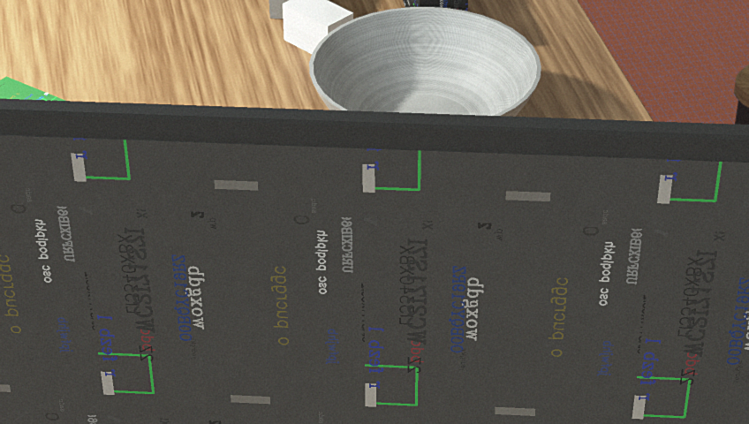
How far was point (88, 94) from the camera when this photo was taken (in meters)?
1.331

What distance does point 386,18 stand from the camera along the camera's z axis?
1.326m

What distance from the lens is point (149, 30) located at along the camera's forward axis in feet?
4.626

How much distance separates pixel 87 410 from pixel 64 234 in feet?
0.259

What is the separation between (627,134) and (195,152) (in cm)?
13.5

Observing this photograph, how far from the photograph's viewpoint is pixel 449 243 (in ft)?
1.799

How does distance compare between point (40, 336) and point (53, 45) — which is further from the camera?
point (53, 45)

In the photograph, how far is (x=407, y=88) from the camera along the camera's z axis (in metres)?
1.325

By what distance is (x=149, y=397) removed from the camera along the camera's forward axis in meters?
0.599

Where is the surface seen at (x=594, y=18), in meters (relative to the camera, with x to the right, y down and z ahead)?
(0.423, -0.370, 3.253)

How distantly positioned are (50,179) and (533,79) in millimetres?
751

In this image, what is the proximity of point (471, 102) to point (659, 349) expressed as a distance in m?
0.753

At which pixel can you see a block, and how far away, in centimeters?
(312, 21), 135.9 centimeters

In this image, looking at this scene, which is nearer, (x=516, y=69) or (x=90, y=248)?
(x=90, y=248)

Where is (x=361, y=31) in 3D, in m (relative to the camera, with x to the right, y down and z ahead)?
(-0.010, -0.140, 1.319)

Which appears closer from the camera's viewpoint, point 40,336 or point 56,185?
point 56,185

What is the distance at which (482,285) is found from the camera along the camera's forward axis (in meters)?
0.558

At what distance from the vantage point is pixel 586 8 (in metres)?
3.286
